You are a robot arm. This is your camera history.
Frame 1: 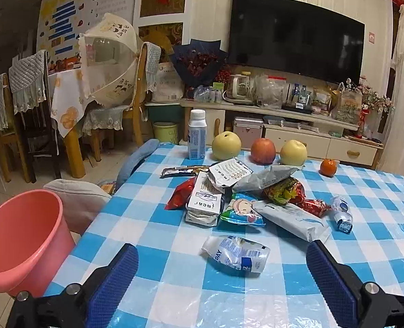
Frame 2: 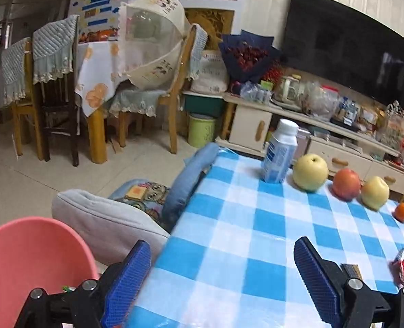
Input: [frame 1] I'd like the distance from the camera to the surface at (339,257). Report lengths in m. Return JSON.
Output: {"value_m": 0.26}
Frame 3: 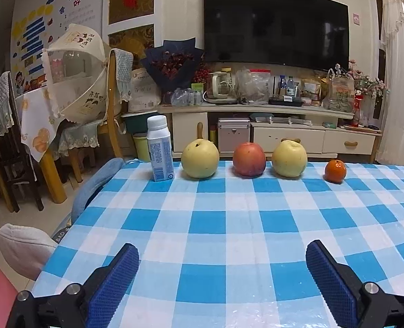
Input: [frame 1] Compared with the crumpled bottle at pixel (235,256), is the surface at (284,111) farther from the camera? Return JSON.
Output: {"value": true}
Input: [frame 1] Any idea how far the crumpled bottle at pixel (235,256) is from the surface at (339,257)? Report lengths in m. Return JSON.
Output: {"value_m": 0.18}
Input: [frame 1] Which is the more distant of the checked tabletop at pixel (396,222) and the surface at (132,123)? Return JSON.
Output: {"value": "surface at (132,123)"}
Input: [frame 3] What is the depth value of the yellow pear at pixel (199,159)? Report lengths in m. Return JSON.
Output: {"value_m": 0.42}
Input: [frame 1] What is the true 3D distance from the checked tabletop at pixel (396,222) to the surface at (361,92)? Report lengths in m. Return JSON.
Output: {"value_m": 1.52}
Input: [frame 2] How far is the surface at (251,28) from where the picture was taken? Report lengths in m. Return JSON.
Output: {"value_m": 1.36}
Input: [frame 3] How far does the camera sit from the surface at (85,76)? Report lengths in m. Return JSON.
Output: {"value_m": 1.31}
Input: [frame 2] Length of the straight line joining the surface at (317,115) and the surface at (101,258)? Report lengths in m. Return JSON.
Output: {"value_m": 1.43}
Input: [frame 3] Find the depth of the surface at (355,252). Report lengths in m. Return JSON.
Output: {"value_m": 0.22}
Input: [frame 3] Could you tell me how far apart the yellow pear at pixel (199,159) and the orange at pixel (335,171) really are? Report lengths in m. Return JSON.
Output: {"value_m": 0.29}
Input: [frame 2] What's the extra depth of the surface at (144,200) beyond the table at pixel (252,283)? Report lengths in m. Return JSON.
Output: {"value_m": 0.40}
